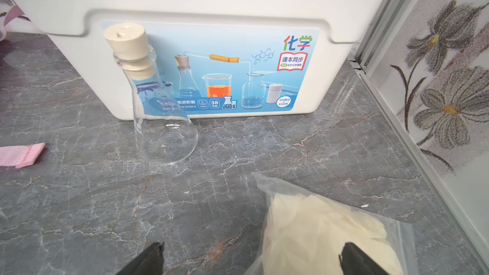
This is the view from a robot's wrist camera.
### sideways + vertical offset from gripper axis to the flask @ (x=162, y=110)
Left: 0.090 meters and up: 0.040 meters

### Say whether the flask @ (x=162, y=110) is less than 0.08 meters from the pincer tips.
Nope

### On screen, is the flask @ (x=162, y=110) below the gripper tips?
Nope

